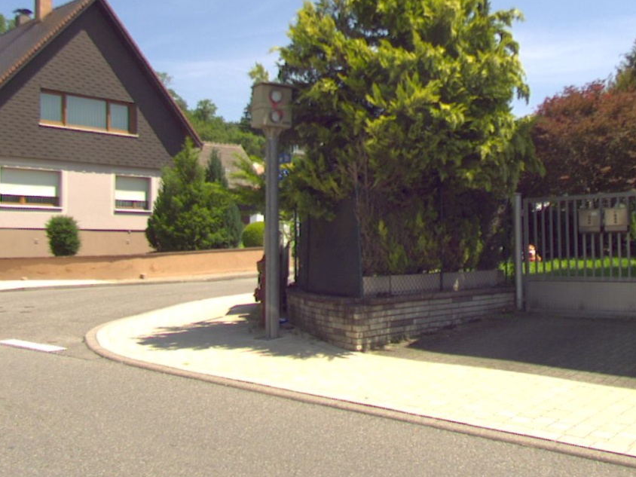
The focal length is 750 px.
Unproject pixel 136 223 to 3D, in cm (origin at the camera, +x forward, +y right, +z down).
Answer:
(2924, -696, -57)

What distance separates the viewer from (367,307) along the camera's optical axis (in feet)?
28.7

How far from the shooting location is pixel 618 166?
1759cm

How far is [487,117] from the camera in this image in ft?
30.2

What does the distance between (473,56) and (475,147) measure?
1.44 metres

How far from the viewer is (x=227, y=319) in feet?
41.0

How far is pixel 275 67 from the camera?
9984 millimetres

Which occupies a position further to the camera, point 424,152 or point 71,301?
point 71,301

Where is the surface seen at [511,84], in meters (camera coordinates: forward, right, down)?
(9.13, 2.40, -1.84)

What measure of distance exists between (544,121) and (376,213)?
269 centimetres

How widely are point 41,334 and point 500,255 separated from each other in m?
7.08

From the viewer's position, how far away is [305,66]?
31.0 ft

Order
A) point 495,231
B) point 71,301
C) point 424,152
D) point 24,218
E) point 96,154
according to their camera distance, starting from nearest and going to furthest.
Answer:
point 424,152 < point 495,231 < point 71,301 < point 24,218 < point 96,154

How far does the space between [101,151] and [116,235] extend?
3090 millimetres

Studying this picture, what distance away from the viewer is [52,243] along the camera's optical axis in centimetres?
2393

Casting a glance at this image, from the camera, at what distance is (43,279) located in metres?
21.5

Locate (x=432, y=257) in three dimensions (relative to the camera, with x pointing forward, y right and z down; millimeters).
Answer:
(9661, 1482, 232)

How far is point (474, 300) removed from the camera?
10.2 meters

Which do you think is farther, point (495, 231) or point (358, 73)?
point (495, 231)

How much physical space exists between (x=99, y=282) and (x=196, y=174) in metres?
6.87

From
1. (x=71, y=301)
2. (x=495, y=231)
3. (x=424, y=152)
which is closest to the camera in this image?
(x=424, y=152)

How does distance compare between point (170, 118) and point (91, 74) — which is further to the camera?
point (170, 118)

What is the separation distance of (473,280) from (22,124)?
66.5 ft
